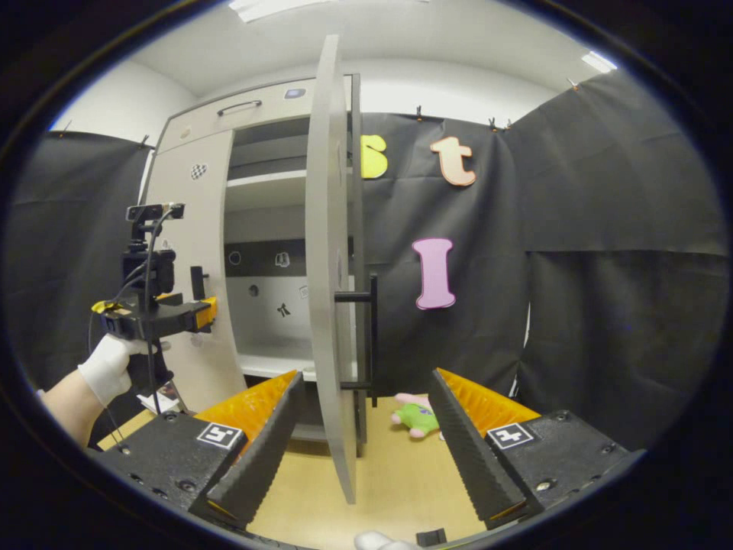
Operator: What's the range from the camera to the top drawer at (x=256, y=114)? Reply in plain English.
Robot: Relative to the camera, the top drawer at (x=256, y=114) sits at a depth of 0.391 meters.
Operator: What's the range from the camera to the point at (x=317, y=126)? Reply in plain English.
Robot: Relative to the camera, the point at (x=317, y=126) sits at a depth of 0.156 meters.
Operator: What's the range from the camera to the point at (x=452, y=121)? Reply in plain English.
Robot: Relative to the camera, the point at (x=452, y=121) sits at a depth of 0.954 meters.
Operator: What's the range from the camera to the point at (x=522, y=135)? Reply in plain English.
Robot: Relative to the camera, the point at (x=522, y=135) sits at a depth of 0.815 meters.
